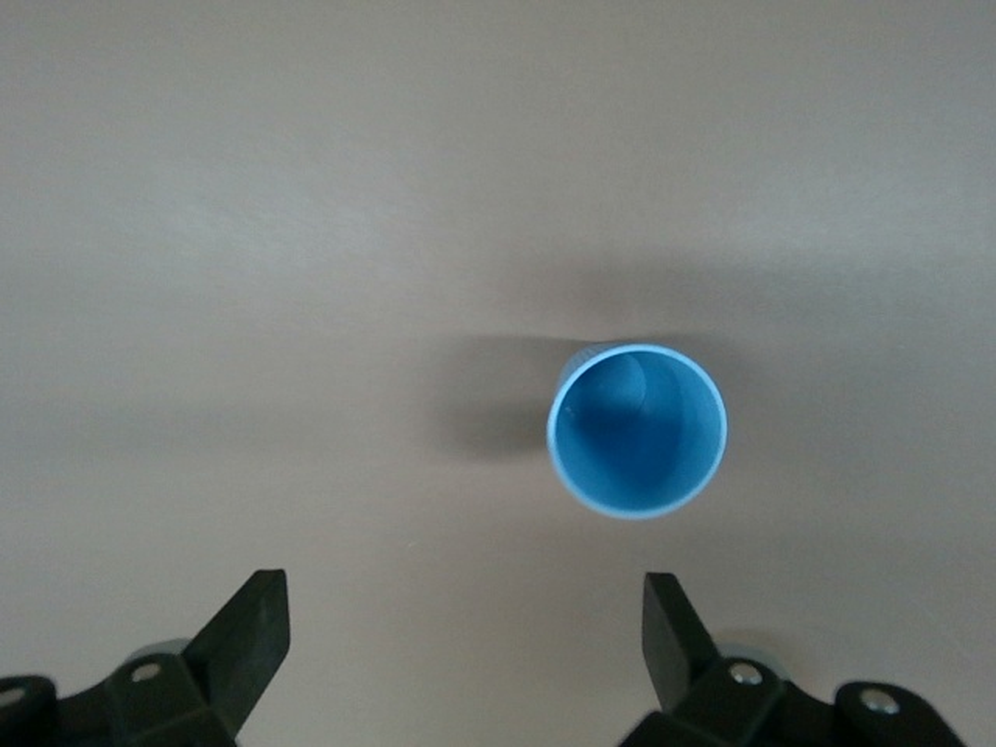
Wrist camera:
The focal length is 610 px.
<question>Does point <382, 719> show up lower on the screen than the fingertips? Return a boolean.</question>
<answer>True</answer>
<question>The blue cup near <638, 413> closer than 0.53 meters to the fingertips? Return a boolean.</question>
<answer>True</answer>
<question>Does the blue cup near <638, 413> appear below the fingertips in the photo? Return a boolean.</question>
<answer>False</answer>
